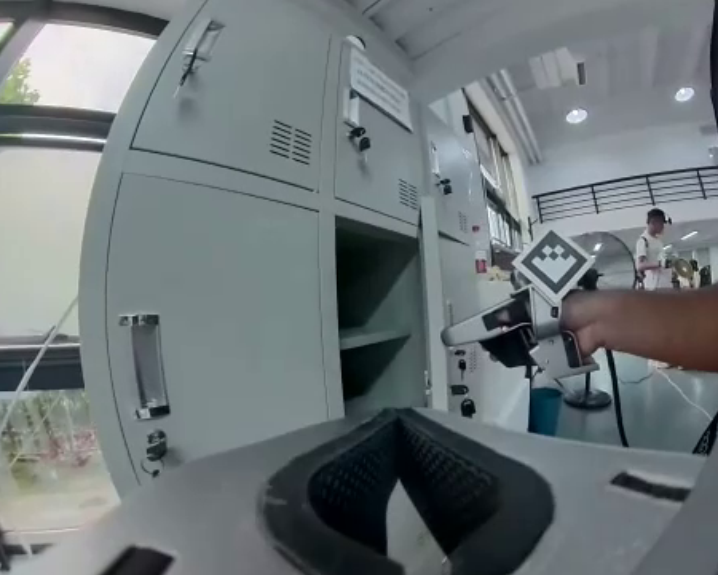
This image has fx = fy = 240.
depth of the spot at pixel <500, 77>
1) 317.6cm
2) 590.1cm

1

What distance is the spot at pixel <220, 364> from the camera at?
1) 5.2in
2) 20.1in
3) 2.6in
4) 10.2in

4

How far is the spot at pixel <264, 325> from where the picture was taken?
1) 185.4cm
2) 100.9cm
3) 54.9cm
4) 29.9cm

4

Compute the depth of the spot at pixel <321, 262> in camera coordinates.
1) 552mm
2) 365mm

2

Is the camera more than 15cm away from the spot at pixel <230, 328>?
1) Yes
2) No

1

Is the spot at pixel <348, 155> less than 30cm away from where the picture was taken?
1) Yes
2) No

2

